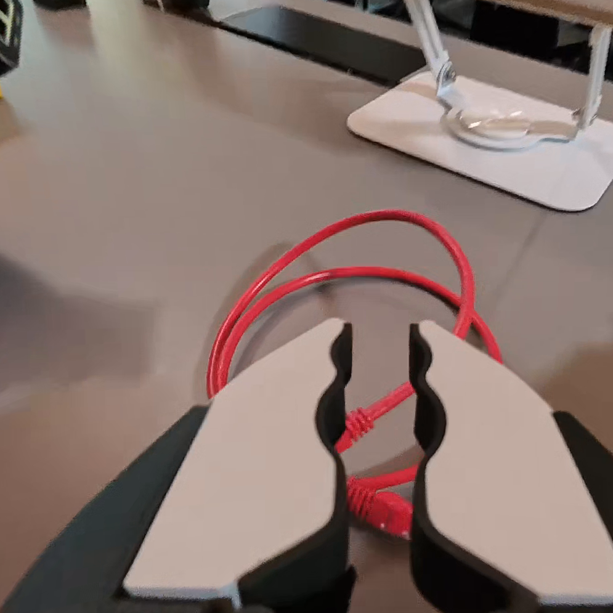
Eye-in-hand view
- Can you tell how far pixel <61, 231> is from the camera (cm)?
= 36.0
- From where this photo was taken, how far away is pixel <456, 441> (cm)?
= 8.3
- How far into the scene is pixel <496, 115>, counting from the camera (cm)?
= 43.9
- Give me the depth of pixel <472, 132>. I need it in cm.
= 42.3
- Give me the range from the camera to pixel <472, 323>. I need it in cm.
= 27.3
